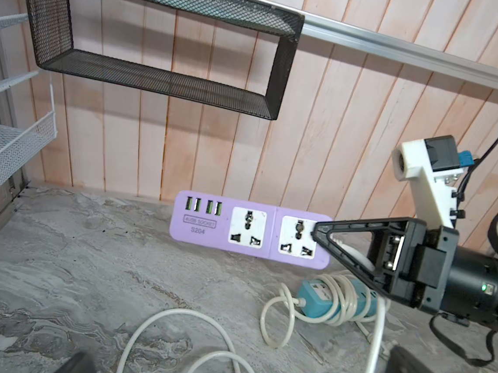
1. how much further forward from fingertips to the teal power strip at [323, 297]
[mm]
265
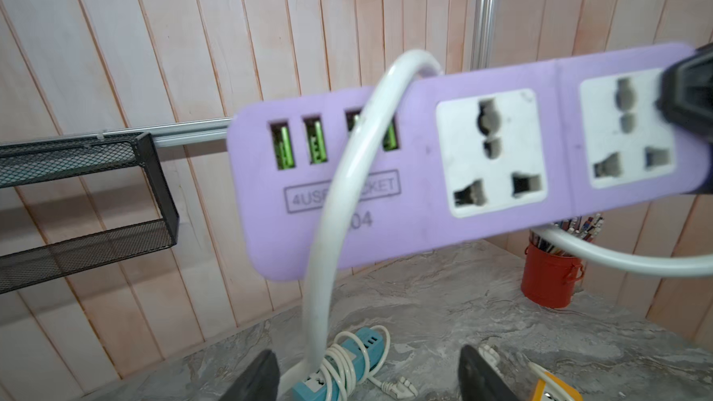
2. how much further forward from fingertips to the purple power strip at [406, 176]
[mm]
13
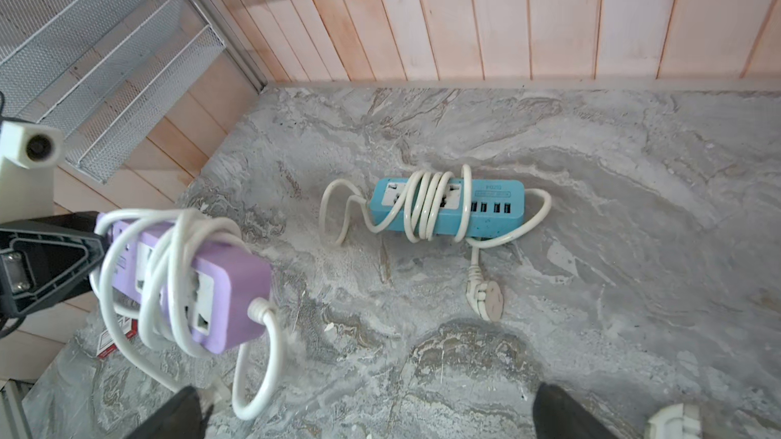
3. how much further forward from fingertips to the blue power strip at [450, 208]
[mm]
258
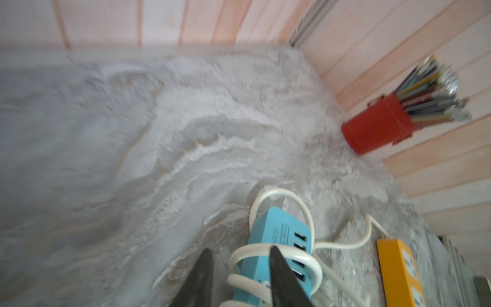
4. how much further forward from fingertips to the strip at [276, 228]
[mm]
42
